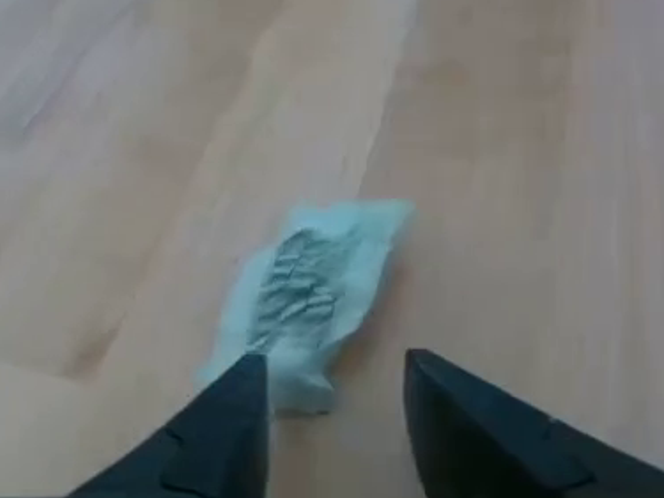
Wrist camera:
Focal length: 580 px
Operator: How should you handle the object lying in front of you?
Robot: Close your fingers gently around its middle, since it looks thin and soft and could tear if squeezed or pulled hard.
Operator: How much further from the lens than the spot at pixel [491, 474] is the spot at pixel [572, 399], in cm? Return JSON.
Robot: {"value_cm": 4.4}
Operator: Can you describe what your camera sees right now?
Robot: A crumpled pale blue-green packet with a darker patch lies on a light wooden surface, with two dark gripper fingers in the foreground.
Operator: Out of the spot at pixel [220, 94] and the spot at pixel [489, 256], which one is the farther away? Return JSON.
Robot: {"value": "spot at pixel [220, 94]"}
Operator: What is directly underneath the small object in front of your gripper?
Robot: It is lying on a light wooden surface.
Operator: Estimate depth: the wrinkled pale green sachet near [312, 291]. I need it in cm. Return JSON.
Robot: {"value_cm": 12.4}
